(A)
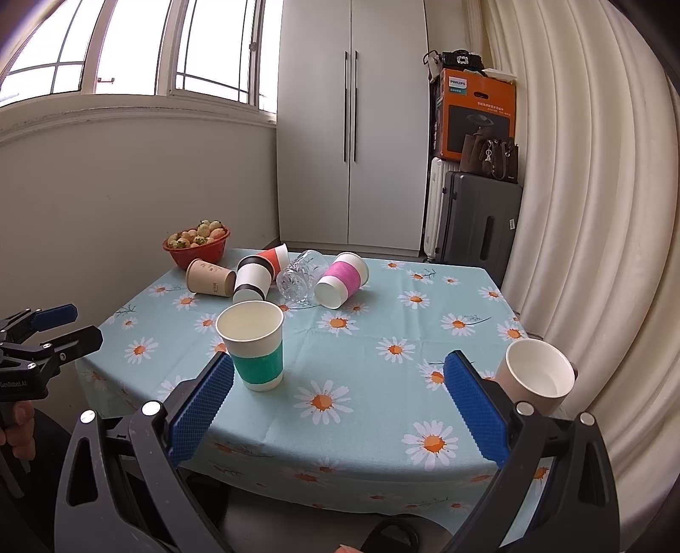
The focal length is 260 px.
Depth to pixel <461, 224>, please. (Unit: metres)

Around 1.124 m

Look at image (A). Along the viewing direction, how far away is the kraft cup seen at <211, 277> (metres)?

Around 0.451 m

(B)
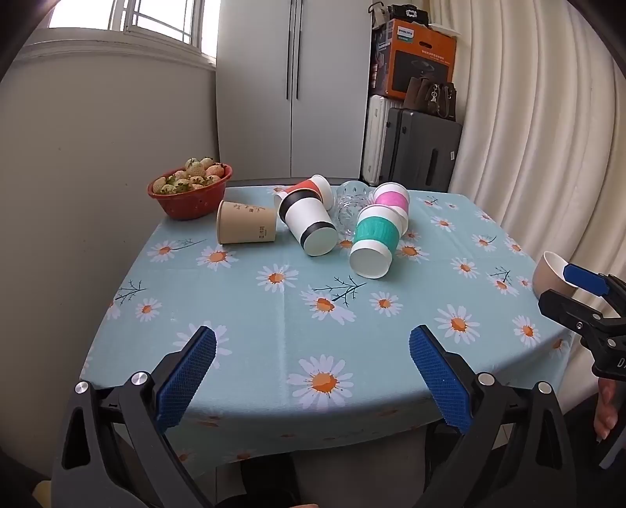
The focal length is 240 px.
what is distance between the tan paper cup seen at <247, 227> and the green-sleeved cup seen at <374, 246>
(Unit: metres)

Around 0.182 m

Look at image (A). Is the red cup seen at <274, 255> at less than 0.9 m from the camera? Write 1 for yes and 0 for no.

1

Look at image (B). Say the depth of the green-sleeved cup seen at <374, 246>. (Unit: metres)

Around 0.291 m

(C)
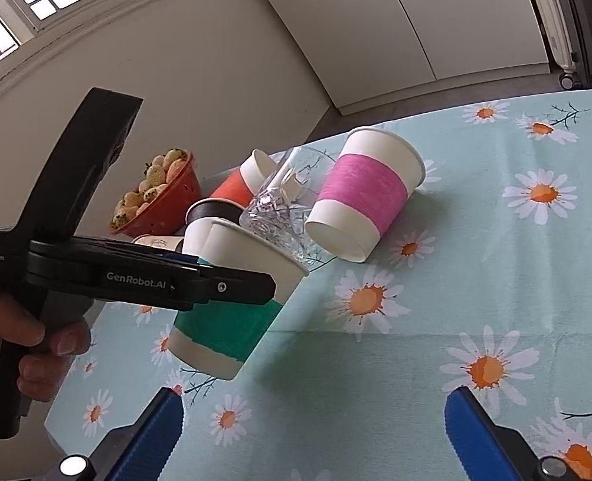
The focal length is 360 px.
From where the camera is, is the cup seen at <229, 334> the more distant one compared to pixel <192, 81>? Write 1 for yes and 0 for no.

0

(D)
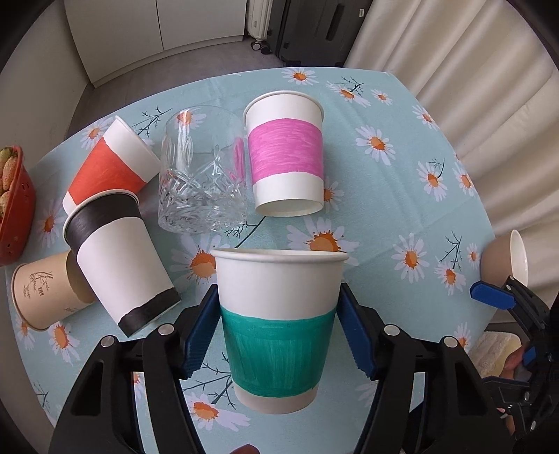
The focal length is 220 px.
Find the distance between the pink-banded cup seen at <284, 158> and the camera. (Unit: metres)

Around 0.145 m

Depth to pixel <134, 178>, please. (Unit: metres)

Around 0.142 m

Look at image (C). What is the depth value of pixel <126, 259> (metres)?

Around 0.147 m

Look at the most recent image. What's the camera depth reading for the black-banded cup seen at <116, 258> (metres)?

Around 0.107 m

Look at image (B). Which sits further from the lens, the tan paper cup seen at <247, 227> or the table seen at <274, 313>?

The tan paper cup

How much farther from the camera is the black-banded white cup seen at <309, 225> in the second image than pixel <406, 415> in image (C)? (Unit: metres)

0.154 m

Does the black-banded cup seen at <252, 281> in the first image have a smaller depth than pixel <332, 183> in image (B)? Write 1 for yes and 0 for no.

1

